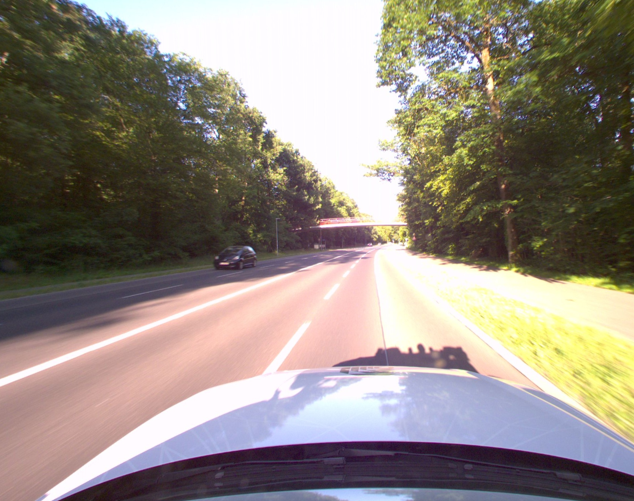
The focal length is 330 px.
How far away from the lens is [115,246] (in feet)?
73.0

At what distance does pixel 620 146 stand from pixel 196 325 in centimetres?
1247

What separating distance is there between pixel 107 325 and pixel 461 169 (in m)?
18.0

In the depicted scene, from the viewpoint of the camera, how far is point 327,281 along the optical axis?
13.1 metres

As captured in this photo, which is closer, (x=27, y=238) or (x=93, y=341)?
(x=93, y=341)

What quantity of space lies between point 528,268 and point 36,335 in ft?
52.4

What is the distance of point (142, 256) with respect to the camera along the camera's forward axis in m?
24.2

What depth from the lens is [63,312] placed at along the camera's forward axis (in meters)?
8.21

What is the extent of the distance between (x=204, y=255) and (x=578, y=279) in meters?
32.3

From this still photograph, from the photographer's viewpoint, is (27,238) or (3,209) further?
(3,209)

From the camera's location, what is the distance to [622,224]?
10094mm

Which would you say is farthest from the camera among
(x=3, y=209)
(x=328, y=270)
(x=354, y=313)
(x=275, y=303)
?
(x=3, y=209)

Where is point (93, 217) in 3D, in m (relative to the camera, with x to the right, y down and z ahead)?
(-12.82, -1.95, 21.28)

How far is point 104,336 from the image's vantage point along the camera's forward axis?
6024 mm

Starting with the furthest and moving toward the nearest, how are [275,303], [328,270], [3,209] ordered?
[3,209] > [328,270] > [275,303]

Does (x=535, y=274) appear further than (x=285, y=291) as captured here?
Yes

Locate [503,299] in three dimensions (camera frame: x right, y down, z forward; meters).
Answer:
(4.48, 1.17, 7.34)

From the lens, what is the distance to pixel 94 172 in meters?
27.6

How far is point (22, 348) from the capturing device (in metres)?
5.51

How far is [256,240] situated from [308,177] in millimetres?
20054

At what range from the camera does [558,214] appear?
40.3 feet

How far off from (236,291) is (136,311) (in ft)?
10.4

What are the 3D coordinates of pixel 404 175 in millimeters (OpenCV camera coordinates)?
(10258, -8579, 36739)
